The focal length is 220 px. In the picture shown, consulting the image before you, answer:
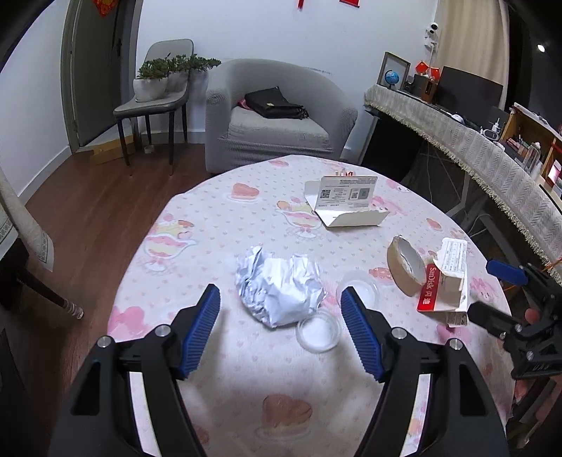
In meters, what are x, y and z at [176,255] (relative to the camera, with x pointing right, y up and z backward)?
(-0.085, -0.019, -0.164)

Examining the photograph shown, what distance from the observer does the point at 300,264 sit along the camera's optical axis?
14.1 centimetres

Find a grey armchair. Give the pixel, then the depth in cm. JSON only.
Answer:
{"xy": [278, 120], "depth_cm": 97.9}

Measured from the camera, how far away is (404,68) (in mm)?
1075

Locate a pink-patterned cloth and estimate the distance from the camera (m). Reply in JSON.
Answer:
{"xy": [228, 225], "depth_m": 0.198}

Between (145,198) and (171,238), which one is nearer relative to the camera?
(171,238)

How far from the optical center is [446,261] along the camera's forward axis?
15.0cm

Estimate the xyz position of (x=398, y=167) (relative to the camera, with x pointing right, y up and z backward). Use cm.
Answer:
(92.0, 50.4, -142.9)

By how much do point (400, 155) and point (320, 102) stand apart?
773mm

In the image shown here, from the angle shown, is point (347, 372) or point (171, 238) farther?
point (171, 238)

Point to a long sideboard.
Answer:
(466,148)

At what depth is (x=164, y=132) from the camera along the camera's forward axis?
52.90 inches

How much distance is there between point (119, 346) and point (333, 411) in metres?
0.13

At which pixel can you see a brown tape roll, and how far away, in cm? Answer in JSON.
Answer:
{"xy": [405, 265], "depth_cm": 17.5}

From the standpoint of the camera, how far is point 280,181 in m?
0.27

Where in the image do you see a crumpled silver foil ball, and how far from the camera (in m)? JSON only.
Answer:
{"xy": [279, 287], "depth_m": 0.127}

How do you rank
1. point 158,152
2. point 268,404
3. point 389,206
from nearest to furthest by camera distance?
point 268,404, point 389,206, point 158,152

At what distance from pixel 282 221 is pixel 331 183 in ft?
0.21

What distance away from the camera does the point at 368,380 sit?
11.6cm

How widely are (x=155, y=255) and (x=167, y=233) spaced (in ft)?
0.09

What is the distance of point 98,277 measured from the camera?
0.61 meters

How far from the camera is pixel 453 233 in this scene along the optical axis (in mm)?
270
